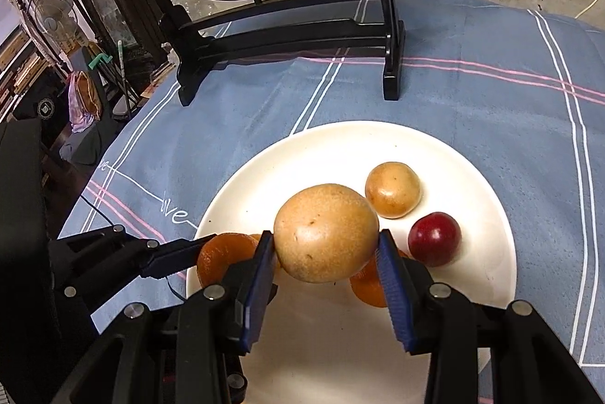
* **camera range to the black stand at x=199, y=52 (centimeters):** 43
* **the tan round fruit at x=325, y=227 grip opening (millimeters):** 43
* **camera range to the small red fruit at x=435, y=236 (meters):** 0.17
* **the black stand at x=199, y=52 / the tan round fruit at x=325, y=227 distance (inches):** 18
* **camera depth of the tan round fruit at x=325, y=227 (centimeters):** 11
